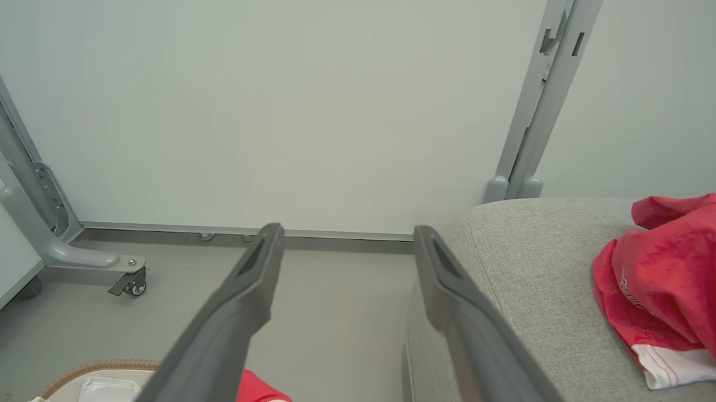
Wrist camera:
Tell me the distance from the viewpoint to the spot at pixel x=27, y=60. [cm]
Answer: 52.1 cm
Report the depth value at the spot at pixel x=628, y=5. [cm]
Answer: 50.1 cm
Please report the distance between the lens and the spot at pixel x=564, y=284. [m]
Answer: 0.276 m
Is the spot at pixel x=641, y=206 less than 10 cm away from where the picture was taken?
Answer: No
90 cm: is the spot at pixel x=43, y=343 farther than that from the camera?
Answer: No
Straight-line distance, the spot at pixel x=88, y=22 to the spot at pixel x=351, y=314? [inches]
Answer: 27.3 in
